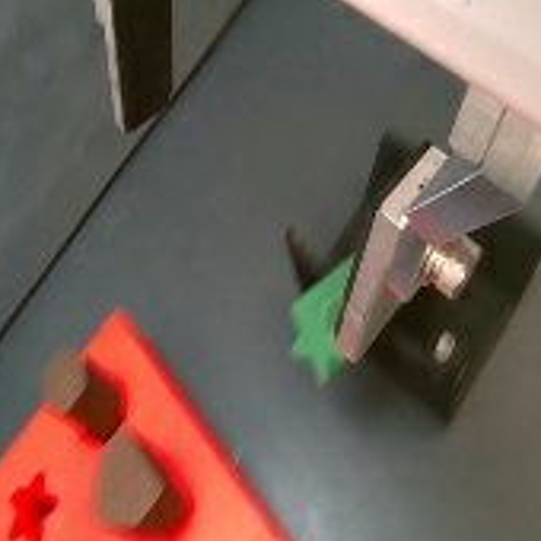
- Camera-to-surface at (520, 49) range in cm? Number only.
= 6.6
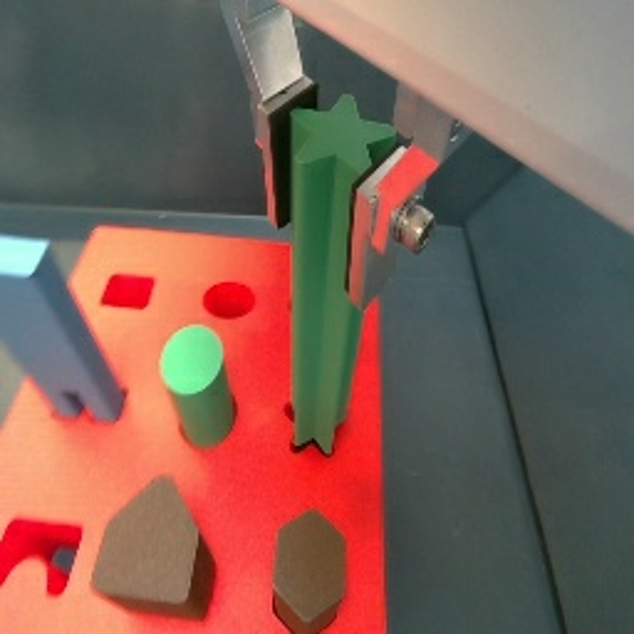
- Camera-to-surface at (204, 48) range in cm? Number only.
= 32.5
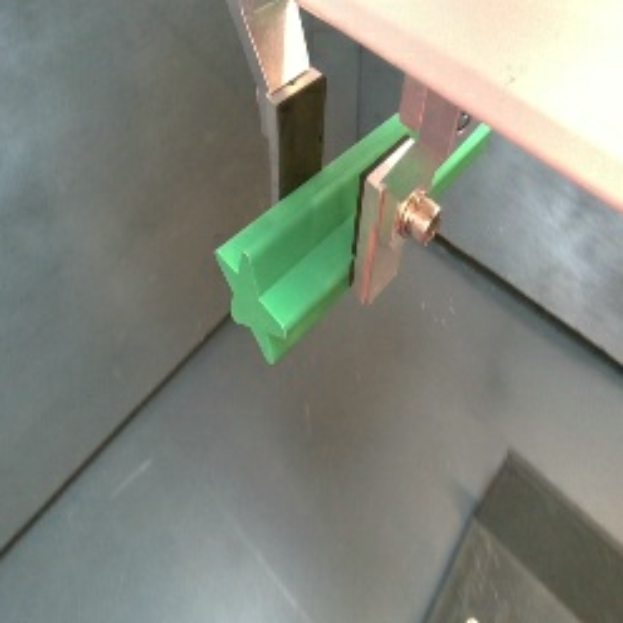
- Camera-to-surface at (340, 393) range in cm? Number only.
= 29.2
